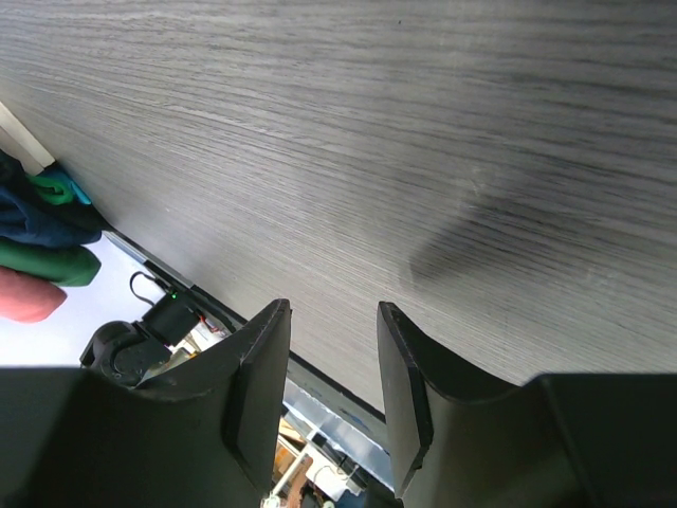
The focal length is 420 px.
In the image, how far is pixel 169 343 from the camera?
55.5 centimetres

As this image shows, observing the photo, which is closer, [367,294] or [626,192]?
[626,192]

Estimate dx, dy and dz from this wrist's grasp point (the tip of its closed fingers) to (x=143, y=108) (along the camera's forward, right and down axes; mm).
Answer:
(40, -88, -85)

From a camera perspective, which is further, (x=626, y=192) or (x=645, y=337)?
(x=645, y=337)

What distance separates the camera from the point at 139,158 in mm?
253

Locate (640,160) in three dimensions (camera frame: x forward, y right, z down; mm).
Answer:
(67, 49, -15)

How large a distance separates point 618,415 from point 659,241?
59mm

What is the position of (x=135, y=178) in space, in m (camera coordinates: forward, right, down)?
(0.298, -0.148, -0.054)

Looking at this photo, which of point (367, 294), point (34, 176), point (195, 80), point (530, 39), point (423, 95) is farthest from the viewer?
point (34, 176)

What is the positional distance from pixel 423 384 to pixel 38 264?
60.0 cm

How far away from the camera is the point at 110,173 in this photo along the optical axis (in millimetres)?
339

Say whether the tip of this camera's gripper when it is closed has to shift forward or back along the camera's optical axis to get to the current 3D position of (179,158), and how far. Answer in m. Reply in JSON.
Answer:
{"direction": "forward", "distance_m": 0.058}

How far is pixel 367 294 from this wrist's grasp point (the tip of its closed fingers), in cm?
3.6

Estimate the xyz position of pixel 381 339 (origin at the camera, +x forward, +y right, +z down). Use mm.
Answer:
(132, 13, 27)

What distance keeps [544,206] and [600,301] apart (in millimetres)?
29

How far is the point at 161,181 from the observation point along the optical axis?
0.260 meters

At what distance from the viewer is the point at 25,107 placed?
14.55 inches

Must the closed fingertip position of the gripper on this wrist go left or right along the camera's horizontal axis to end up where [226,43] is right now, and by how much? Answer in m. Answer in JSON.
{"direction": "left", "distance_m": 0.029}

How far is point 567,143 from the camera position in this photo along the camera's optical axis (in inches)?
2.88

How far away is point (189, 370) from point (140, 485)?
3.4 centimetres

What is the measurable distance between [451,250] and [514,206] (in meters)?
0.030

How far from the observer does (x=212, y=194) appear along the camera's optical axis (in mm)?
216

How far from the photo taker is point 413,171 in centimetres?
10.5

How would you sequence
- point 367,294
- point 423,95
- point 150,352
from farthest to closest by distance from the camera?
point 150,352 → point 367,294 → point 423,95

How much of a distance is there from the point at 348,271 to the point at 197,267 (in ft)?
0.888

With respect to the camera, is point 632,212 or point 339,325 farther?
point 339,325

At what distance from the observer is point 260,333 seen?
4.06 inches
